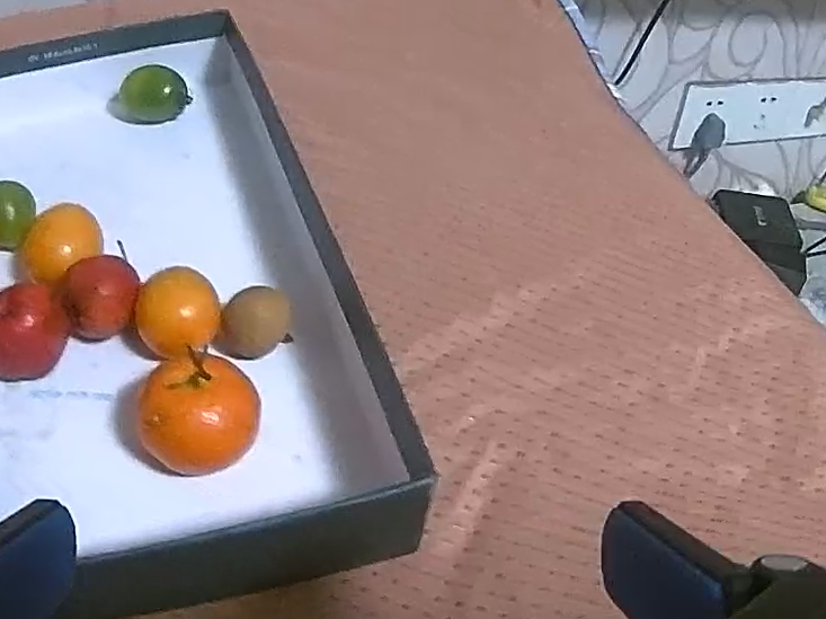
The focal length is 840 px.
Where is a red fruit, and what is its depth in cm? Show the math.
Pixel: (19, 326)
Endpoints: (9, 286), (38, 378)
Apparent size = sqrt((38 - 9)^2 + (378 - 286)^2) = 96 px
Actual size ≈ 3.4 cm
Distance from the camera = focal length * actual size / apparent size = 840 * 3.4 / 96 = 29.8 cm
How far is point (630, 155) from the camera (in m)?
0.41
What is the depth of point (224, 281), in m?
0.33
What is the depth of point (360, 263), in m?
0.34
